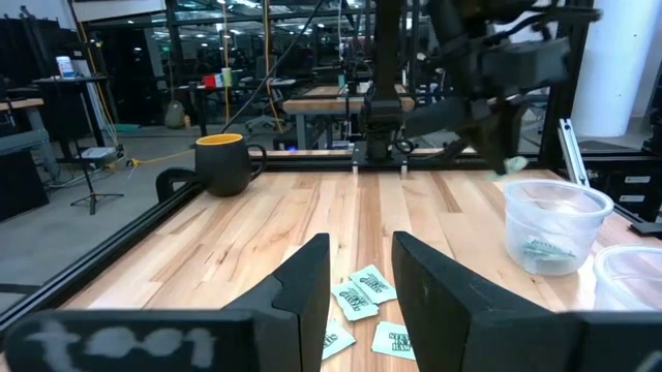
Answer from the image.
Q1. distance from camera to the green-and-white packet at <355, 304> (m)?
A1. About 0.349 m from the camera.

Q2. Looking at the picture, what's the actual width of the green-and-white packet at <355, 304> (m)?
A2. About 0.030 m across.

